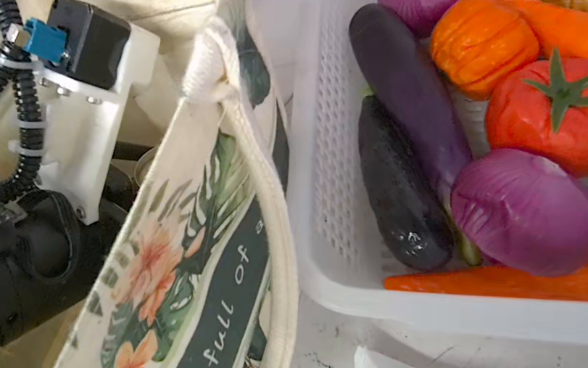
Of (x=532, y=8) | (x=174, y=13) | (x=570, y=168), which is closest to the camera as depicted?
(x=174, y=13)

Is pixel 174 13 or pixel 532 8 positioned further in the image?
pixel 532 8

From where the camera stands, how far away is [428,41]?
1.440 ft

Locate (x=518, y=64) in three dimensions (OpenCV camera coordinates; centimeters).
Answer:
(14.6, -7.7, 38.0)

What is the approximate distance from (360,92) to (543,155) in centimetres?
13.9

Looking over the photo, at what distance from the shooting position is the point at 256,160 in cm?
18.4

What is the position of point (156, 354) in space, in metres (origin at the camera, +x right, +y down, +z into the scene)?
(-0.045, 0.051, 0.151)

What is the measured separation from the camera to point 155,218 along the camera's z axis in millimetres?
140

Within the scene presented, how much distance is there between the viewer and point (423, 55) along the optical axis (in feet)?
1.292

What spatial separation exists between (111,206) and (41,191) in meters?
0.033

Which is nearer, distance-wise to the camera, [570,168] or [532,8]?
[570,168]

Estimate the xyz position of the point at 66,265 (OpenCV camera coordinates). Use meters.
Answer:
(-0.106, 0.036, 0.210)

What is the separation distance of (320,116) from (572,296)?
0.562ft

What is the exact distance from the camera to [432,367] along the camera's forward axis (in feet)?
1.141

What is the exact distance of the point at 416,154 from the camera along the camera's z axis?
37.7 centimetres

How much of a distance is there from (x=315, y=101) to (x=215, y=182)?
18.4 cm

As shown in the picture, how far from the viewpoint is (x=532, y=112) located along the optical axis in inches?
13.51

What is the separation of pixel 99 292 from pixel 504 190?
246 millimetres

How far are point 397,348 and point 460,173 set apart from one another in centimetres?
11.6

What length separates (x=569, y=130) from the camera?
337mm

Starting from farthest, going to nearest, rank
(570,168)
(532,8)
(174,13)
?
1. (532,8)
2. (570,168)
3. (174,13)

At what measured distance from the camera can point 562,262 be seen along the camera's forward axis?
0.302 meters

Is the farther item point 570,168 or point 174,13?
point 570,168
